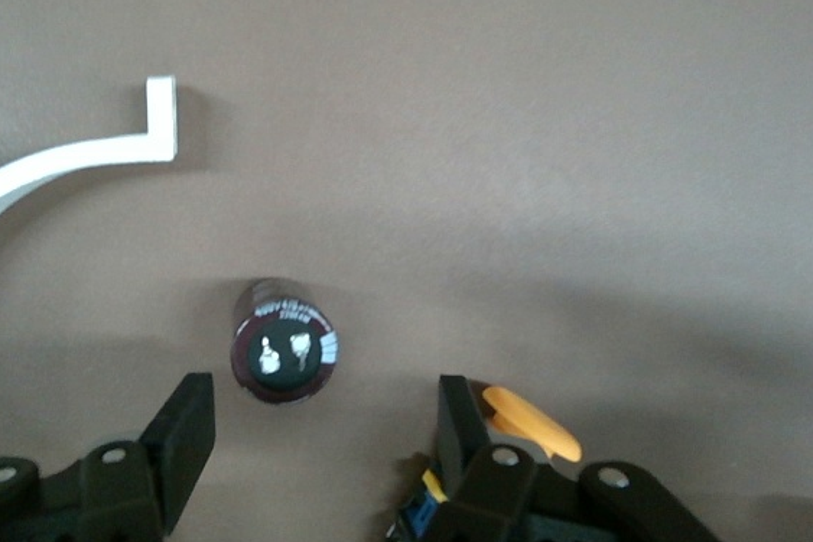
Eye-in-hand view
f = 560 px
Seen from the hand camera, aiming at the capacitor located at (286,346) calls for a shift up.
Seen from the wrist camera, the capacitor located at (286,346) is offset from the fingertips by 9 millimeters left.
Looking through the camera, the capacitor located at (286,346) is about 151 millimeters away.
